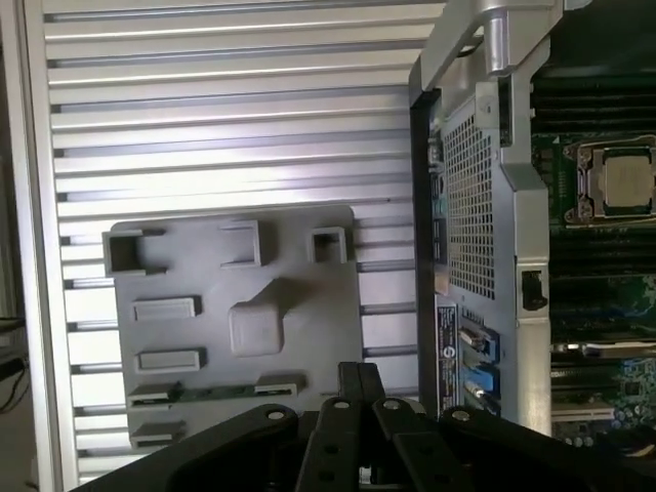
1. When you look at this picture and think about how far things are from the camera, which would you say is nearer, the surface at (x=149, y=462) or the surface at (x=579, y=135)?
the surface at (x=149, y=462)
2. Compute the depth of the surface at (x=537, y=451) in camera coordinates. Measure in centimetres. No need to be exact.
8 centimeters
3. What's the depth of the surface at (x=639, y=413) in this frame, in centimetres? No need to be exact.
35 centimeters
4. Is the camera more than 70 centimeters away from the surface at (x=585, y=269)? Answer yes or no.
no
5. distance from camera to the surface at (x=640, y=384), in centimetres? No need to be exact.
35 centimeters
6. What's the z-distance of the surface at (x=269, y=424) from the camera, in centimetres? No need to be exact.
9 centimeters
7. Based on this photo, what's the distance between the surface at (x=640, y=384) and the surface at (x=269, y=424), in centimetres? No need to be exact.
40 centimeters
